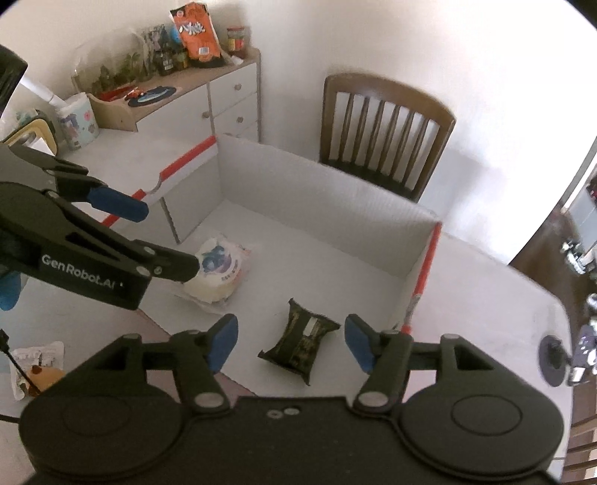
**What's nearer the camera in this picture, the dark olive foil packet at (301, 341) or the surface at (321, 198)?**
the dark olive foil packet at (301, 341)

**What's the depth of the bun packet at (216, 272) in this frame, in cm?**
26.7 cm

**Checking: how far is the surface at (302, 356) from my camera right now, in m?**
0.237 m

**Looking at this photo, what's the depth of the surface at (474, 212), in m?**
0.961 m

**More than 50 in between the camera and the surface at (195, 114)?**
no

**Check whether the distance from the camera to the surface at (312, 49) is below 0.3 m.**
no

